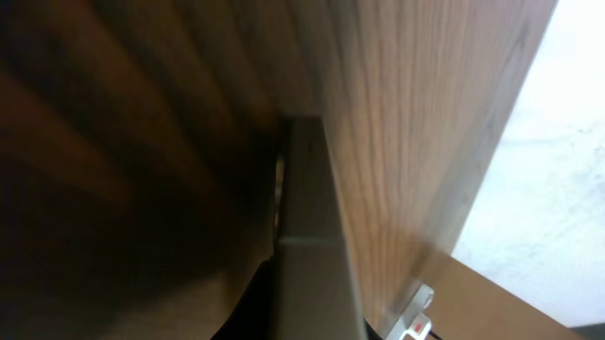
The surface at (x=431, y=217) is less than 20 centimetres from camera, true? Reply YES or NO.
NO
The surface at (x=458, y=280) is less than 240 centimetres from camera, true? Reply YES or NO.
YES
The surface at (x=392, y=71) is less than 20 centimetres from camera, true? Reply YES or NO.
YES
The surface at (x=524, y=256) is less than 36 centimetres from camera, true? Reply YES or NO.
NO
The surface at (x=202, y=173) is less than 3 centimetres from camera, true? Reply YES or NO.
NO
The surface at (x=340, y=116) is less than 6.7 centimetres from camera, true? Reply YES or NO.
NO
